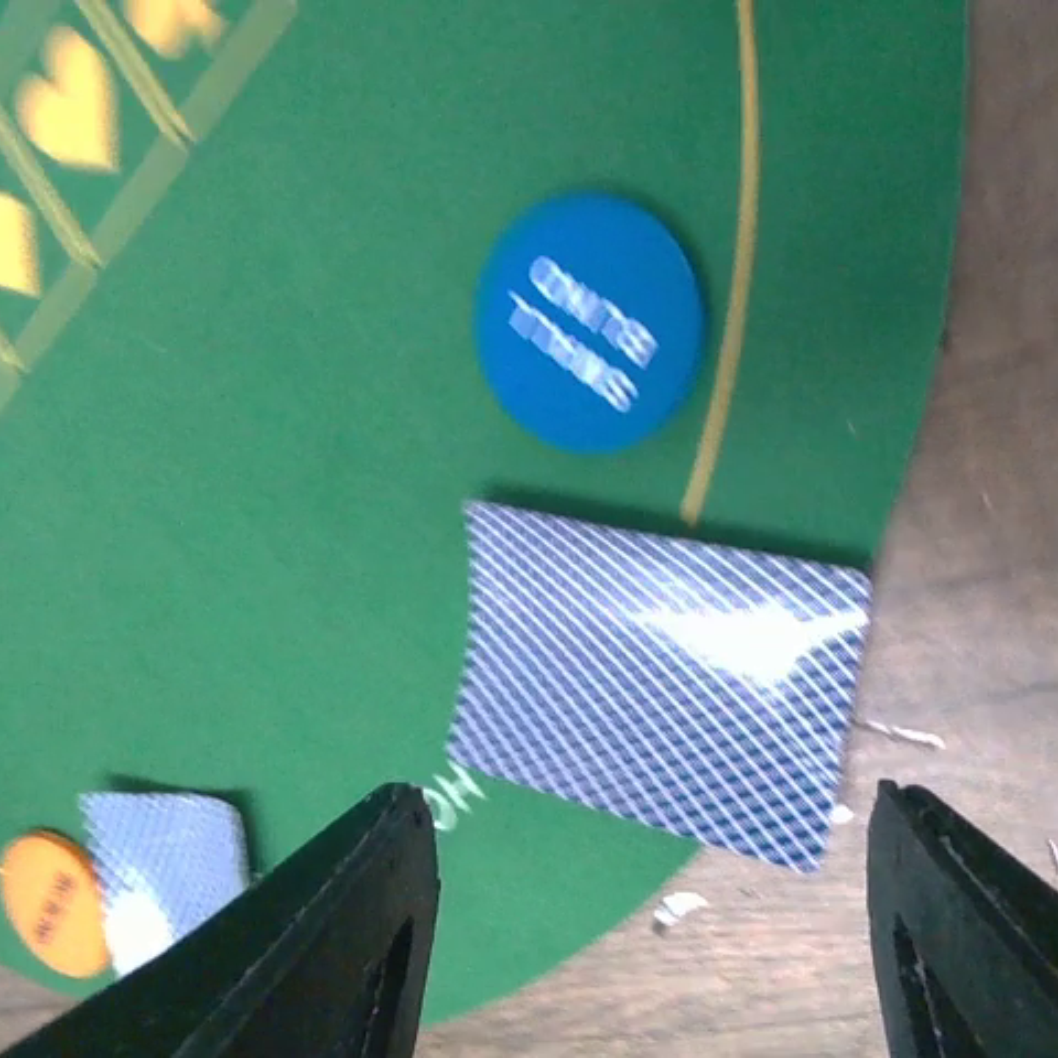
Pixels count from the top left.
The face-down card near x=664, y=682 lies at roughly 17.7 centimeters from the camera.
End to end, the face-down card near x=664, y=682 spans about 8.5 centimeters.
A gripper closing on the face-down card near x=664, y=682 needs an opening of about 5.9 centimeters.
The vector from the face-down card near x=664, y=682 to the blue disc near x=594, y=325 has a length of 7.3 centimeters.
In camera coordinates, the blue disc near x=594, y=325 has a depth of 16.8 centimeters.
